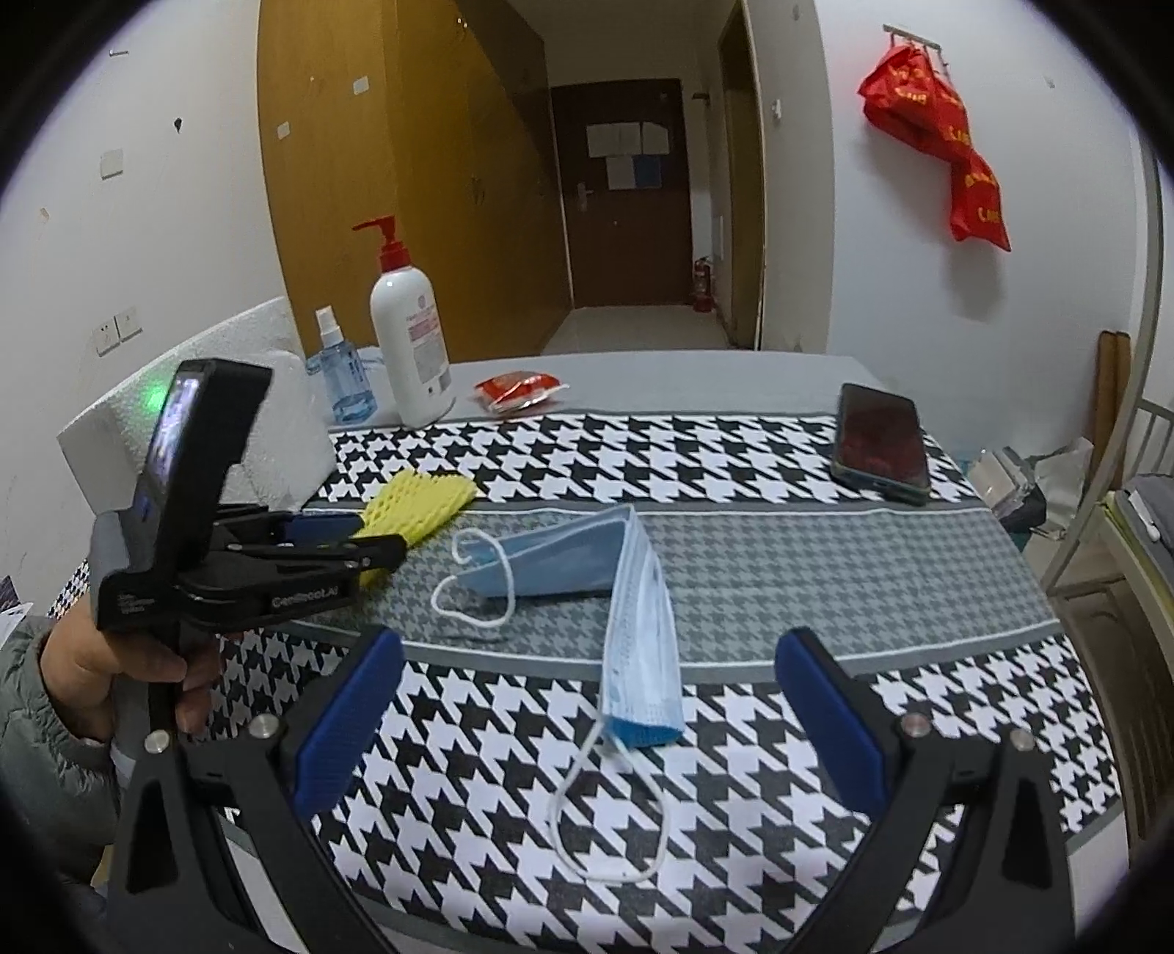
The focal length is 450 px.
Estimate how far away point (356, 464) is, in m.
0.358
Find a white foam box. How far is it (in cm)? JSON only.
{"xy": [287, 461], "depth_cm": 28.9}
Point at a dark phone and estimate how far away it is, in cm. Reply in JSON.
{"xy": [878, 452], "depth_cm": 27.5}
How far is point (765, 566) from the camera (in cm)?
22.3
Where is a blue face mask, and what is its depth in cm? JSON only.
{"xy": [605, 551], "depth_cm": 20.3}
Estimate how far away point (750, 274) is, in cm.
230.9
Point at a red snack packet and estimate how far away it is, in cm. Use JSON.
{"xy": [507, 392], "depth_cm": 37.8}
